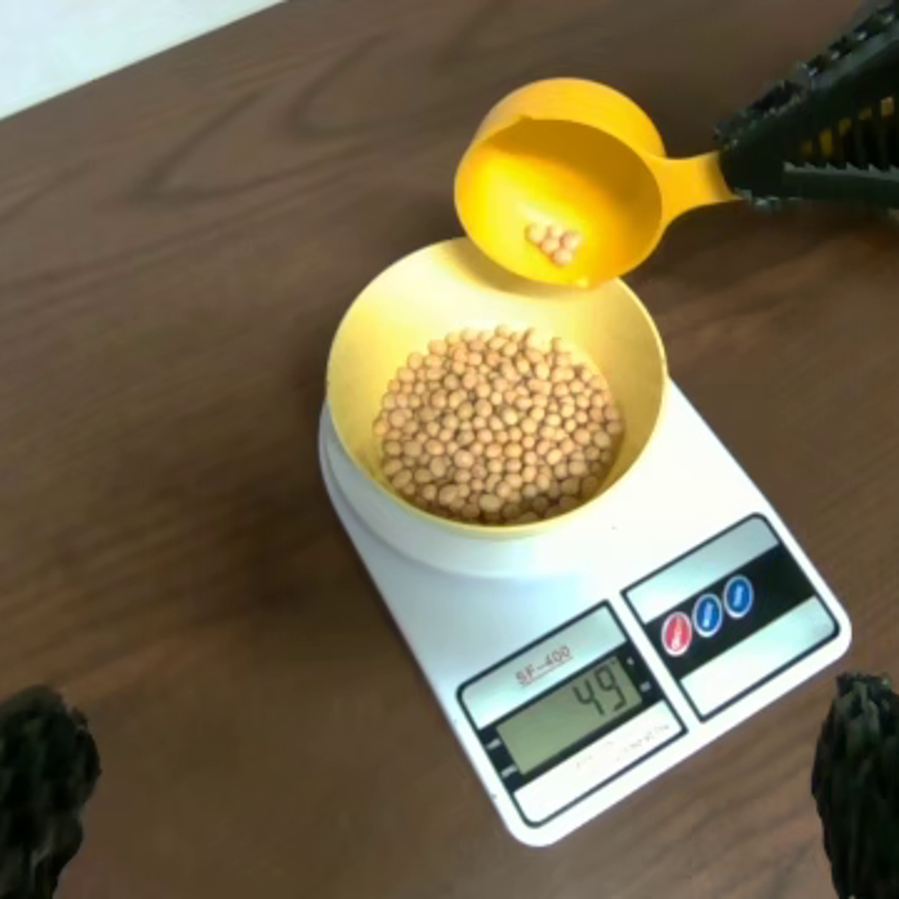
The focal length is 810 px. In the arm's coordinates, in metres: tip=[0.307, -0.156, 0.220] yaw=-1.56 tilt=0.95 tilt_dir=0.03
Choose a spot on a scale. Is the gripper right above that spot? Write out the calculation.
Scale: at (655, 663)
Spot straight below the gripper: (467, 840)
Offset right in the image ≈ 0.071 m
Offset up in the image ≈ 0.060 m
Image right, in the arm's axes = (cos(yaw), sin(yaw)) = (cos(-1.56), sin(-1.56)) = (0.011, -1.000)
Image up, in the arm's axes = (-sin(yaw), cos(yaw)) = (1.000, 0.011)
Move = offset right · image right + offset up · image up = 0.071 · (0.011, -1.000) + 0.060 · (1.000, 0.011) = (0.061, -0.070) m
New position = tip + move = (0.307, -0.156) + (0.061, -0.070) = (0.368, -0.226) m
Distance to move = √(0.061² + (-0.070)²) = 0.093 m
Lined up (within 0.02 m)? 0.093 ≥ 0.02, so no
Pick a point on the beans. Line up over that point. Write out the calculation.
Beans: at (498, 428)
Spot straight below the gripper: (467, 840)
Offset right in the image ≈ 0.012 m
Offset up in the image ≈ 0.141 m
Image right, in the arm's axes = (cos(yaw), sin(yaw)) = (cos(-1.56), sin(-1.56)) = (0.011, -1.000)
Image up, in the arm's axes = (-sin(yaw), cos(yaw)) = (1.000, 0.011)
Move = offset right · image right + offset up · image up = 0.012 · (0.011, -1.000) + 0.141 · (1.000, 0.011) = (0.141, -0.010) m
New position = tip + move = (0.307, -0.156) + (0.141, -0.010) = (0.448, -0.166) m
Distance to move = √(0.141² + (-0.010)²) = 0.141 m
Lined up before the move (within 0.02 m)? 0.141 ≥ 0.02, so no
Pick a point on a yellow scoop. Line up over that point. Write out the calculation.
Yellow scoop: at (558, 183)
Spot straight below the gripper: (467, 840)
Offset right in the image ≈ 0.029 m
Offset up in the image ≈ 0.177 m
Image right, in the arm's axes = (cos(yaw), sin(yaw)) = (cos(-1.56), sin(-1.56)) = (0.011, -1.000)
Image up, in the arm's axes = (-sin(yaw), cos(yaw)) = (1.000, 0.011)
Move = offset right · image right + offset up · image up = 0.029 · (0.011, -1.000) + 0.177 · (1.000, 0.011) = (0.177, -0.027) m
New position = tip + move = (0.307, -0.156) + (0.177, -0.027) = (0.484, -0.183) m
Distance to move = √(0.177² + (-0.027)²) = 0.179 m
Lined up before the move (within 0.02 m)? 0.179 ≥ 0.02, so no
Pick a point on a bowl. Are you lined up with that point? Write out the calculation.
Bowl: at (635, 375)
Spot straight below the gripper: (467, 840)
Offset right in the image ≈ 0.063 m
Offset up in the image ≈ 0.153 m
Image right, in the arm's axes = (cos(yaw), sin(yaw)) = (cos(-1.56), sin(-1.56)) = (0.011, -1.000)
Image up, in the arm's axes = (-sin(yaw), cos(yaw)) = (1.000, 0.011)
Move = offset right · image right + offset up · image up = 0.063 · (0.011, -1.000) + 0.153 · (1.000, 0.011) = (0.154, -0.061) m
New position = tip + move = (0.307, -0.156) + (0.154, -0.061) = (0.461, -0.217) m
Distance to move = √(0.154² + (-0.061)²) = 0.166 m
Lined up (within 0.02 m)? 0.166 ≥ 0.02, so no
